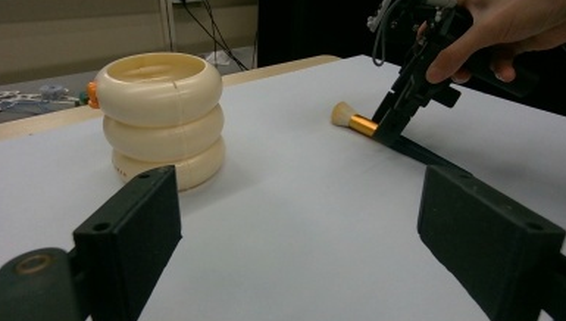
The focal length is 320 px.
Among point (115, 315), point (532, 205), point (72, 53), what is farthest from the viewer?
point (72, 53)

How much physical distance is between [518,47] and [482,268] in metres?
0.29

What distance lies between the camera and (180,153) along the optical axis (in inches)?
9.87

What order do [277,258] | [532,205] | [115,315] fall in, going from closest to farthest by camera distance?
1. [115,315]
2. [277,258]
3. [532,205]

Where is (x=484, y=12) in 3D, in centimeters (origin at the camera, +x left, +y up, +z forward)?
(-16.3, 12.0, 26.1)

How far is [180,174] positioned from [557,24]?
32.4 cm

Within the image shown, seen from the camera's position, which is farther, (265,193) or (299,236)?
(265,193)

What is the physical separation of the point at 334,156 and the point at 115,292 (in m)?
0.29

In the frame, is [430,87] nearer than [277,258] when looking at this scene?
No

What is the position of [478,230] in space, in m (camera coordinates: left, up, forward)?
(-0.046, -0.016, 0.076)

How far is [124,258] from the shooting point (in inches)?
2.59

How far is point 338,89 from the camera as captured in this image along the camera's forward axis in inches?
19.92

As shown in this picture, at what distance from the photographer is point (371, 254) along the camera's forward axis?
0.23 m

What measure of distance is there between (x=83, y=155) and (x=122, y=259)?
305 millimetres

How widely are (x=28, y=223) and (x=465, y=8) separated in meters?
0.40

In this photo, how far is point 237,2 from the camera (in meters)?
1.64

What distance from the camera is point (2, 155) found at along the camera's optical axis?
0.31 metres

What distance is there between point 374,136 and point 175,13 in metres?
1.39

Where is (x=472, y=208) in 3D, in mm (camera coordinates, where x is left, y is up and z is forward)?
(-46, -12, 78)

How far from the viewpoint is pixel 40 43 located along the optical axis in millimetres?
1135

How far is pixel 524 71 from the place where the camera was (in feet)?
0.96

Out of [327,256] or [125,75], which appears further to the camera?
[125,75]

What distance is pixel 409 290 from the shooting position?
21.0 centimetres
